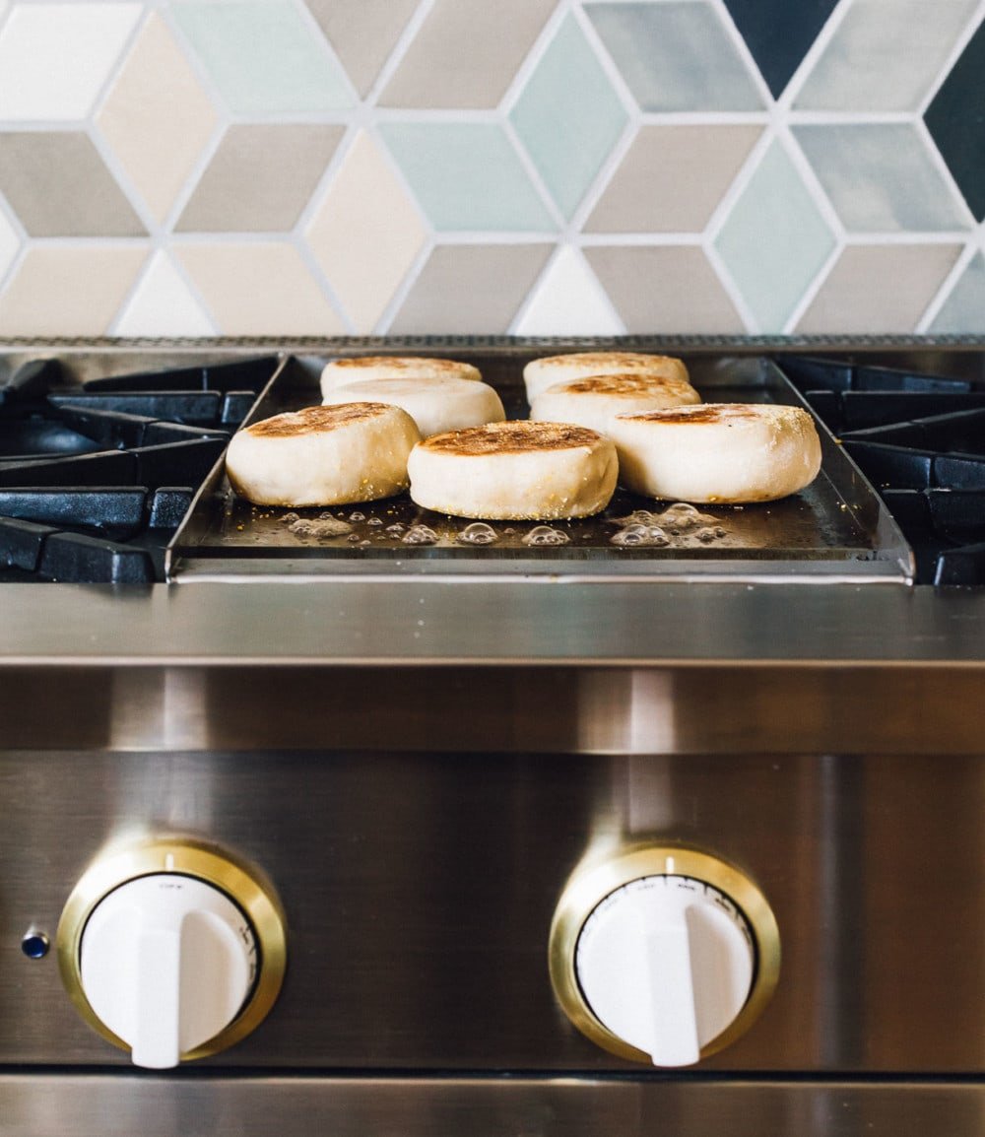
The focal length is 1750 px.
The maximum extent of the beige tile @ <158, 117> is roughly 12 cm.
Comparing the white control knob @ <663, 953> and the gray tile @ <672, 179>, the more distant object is the gray tile.
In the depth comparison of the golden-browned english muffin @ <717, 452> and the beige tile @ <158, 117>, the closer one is the golden-browned english muffin.
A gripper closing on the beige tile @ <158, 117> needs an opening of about 7 cm.
